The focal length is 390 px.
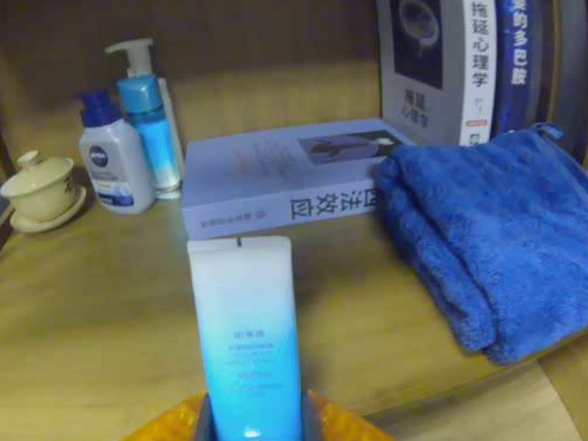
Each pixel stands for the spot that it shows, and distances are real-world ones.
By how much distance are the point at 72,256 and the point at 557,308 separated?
1.161 feet

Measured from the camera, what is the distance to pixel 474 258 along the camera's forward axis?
0.188 m

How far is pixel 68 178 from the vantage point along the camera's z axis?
12.85 inches

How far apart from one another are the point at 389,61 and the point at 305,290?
0.991 ft

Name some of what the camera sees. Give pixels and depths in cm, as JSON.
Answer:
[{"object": "blue tube", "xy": [245, 347], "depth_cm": 12.4}, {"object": "worktop", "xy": [63, 333], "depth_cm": 21.6}]

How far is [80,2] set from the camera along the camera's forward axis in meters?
0.286

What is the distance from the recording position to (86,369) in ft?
0.625

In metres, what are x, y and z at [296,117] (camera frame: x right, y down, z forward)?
(0.004, -0.136, 0.428)

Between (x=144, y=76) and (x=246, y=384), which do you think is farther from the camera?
(x=144, y=76)

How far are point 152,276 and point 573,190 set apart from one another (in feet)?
1.040

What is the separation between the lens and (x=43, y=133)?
0.354m

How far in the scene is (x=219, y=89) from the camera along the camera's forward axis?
387mm

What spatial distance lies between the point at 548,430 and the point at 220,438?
293mm

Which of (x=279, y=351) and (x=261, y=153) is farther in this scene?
(x=261, y=153)

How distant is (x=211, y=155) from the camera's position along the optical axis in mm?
374

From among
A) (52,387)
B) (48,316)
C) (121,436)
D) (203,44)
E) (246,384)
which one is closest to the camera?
(246,384)

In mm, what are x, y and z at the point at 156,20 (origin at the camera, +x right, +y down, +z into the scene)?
(-132, -237, 325)

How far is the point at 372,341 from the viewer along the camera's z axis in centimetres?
20.6
